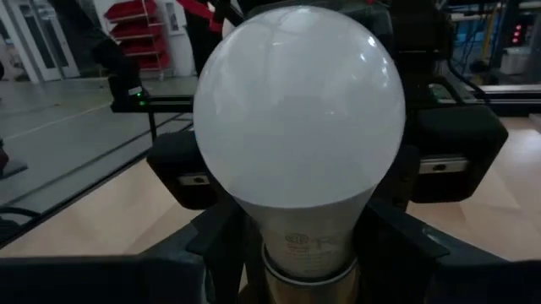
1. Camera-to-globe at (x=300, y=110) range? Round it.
Approx. 6 cm.
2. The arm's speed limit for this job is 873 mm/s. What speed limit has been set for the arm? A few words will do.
873 mm/s
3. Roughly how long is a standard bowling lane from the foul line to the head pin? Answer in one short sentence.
A standard bowling lane is about 18.3 metres (60 feet) from the foul line to the head pin.
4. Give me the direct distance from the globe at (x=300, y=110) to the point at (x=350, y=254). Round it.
Approx. 6 cm.
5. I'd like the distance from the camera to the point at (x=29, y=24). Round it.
Approx. 351 cm.
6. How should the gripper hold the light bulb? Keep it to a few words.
Gently, without squeezing hard
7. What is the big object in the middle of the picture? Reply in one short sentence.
It is a light bulb with a white rounded top.
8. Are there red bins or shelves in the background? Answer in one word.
Yes
